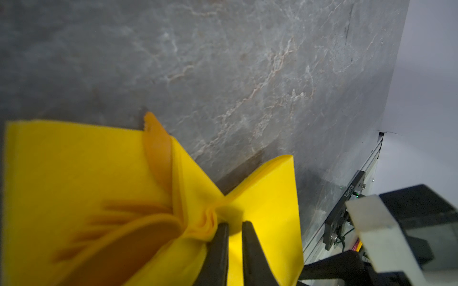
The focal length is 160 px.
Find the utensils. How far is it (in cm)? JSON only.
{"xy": [157, 148], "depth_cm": 6.6}
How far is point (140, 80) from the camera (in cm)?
5.9
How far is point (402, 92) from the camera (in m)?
0.429
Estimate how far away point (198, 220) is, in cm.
8.1
